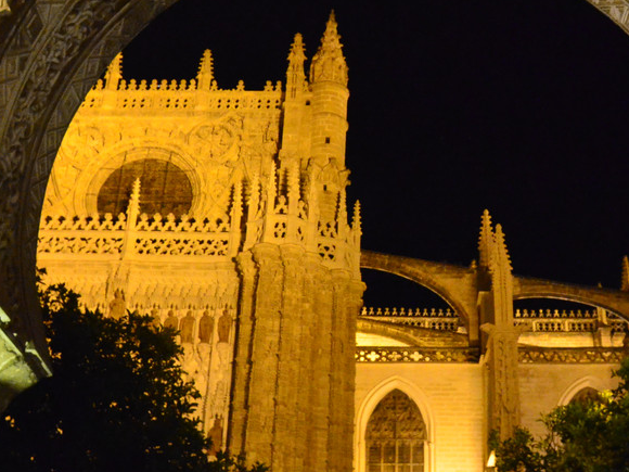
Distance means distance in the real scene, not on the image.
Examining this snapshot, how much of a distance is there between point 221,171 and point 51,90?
90.7 feet

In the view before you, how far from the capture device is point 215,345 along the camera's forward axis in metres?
31.0

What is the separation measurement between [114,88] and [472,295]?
1585 centimetres

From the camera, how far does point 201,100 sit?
37.8 meters

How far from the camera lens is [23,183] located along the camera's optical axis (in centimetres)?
845

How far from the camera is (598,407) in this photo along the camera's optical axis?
23.6m

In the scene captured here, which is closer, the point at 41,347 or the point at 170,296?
the point at 41,347

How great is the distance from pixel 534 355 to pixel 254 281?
13.1m

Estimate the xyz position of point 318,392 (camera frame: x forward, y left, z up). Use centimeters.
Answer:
(2985, -14, -446)

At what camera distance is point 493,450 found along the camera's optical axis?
1319 inches

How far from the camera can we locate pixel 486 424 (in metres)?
36.1

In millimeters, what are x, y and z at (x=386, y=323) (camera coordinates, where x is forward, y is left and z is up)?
(40206, -2827, -3412)

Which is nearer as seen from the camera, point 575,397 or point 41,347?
point 41,347

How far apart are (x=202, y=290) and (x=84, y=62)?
2308 cm

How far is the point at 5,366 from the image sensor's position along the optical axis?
8065mm

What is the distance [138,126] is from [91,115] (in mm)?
1723

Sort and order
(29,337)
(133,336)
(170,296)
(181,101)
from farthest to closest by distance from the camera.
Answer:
(181,101), (170,296), (133,336), (29,337)

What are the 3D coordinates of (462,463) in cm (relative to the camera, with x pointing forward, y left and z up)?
(3678, -529, -811)

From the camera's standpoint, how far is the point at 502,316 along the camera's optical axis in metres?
36.8

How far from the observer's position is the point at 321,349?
100ft

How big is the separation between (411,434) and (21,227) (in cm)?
3065

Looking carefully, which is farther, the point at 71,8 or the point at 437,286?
the point at 437,286

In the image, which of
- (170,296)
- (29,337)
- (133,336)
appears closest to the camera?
(29,337)
